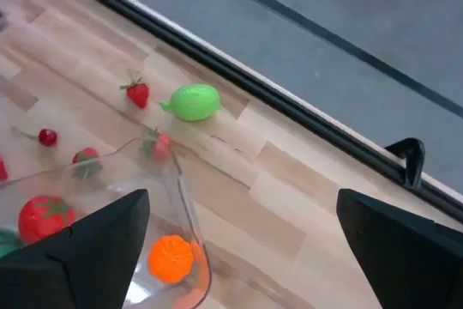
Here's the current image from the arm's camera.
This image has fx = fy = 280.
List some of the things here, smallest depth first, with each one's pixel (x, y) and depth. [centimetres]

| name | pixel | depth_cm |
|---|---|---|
| red tomato | [42, 216] | 29.4 |
| orange tangerine | [171, 258] | 31.3 |
| red cherry | [47, 137] | 35.6 |
| red strawberry | [83, 172] | 36.5 |
| green round object | [193, 102] | 37.5 |
| red strawberry | [137, 92] | 38.6 |
| red strawberry | [156, 147] | 39.0 |

